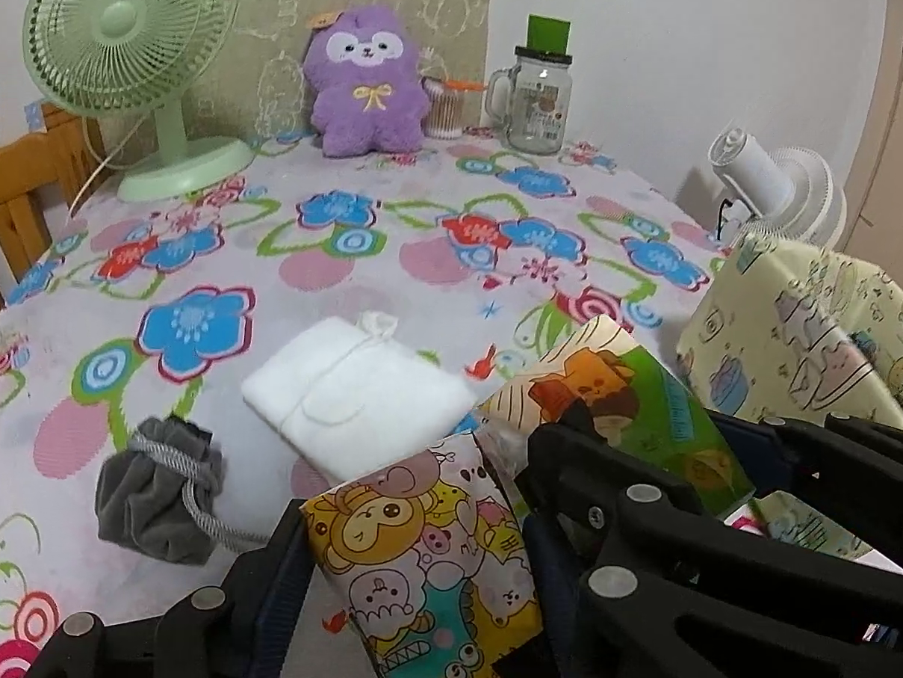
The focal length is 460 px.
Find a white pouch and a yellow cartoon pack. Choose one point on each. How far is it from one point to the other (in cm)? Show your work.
White pouch: pixel (354, 395), depth ~ 19.3 cm
Yellow cartoon pack: pixel (436, 589), depth ~ 9.1 cm
Difference across the image ~ 5.1 cm
Depth difference = 19.3 - 9.1 = 10.2 cm
Distance = sqrt(difference across the image**2 + depth difference**2) = sqrt(5.1**2 + 10.2**2) = 11.4 cm
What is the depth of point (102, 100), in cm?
28.8
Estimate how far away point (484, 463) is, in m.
0.115
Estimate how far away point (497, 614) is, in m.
0.091
